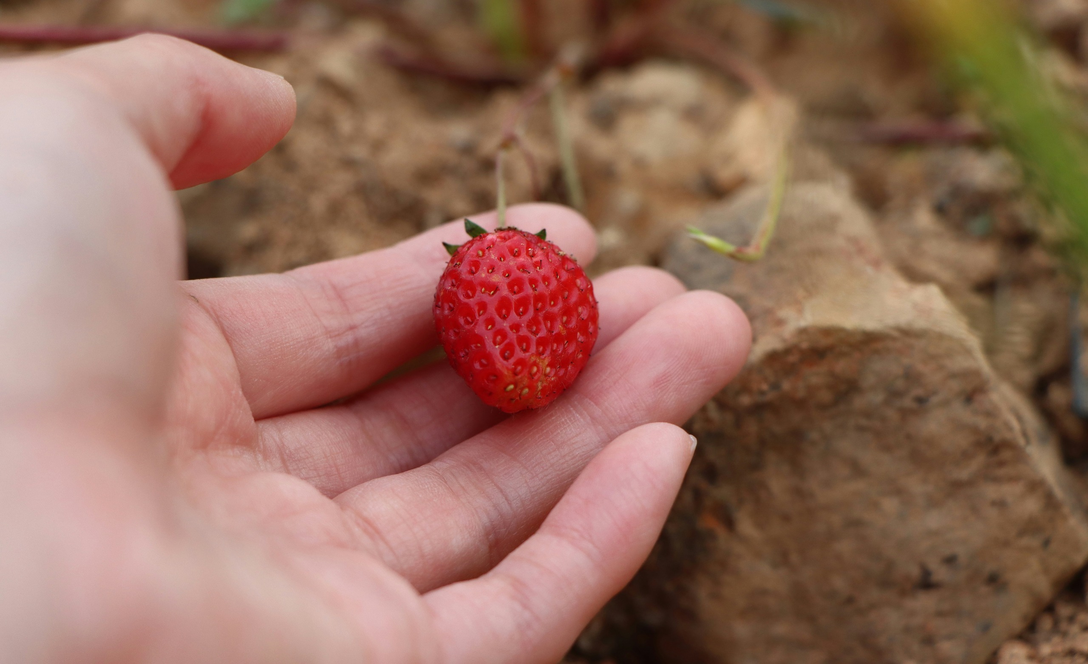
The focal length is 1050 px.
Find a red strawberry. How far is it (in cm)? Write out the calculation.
Position in the image: (515, 318)
Endpoints: (476, 224), (543, 405)
Size in the image = √((543 - 476)² + (405 - 224)²) = 193 px
Real size ≈ 2.7 cm
Depth = focal length × real size / size in the image = 1050 × 2.7 / 193 = 14.7 cm
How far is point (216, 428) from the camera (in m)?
0.133
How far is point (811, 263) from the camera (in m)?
0.176
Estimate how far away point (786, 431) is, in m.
0.162
